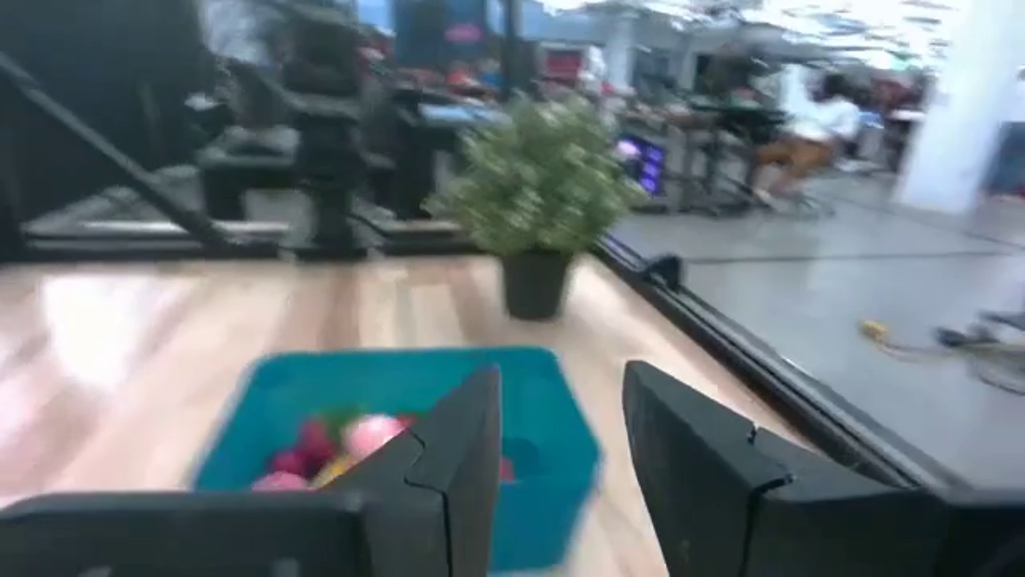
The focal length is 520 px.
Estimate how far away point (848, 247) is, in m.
4.24
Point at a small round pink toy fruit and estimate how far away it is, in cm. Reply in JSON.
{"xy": [372, 430], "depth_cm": 29.5}
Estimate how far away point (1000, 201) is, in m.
5.32
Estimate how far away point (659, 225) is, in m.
4.56
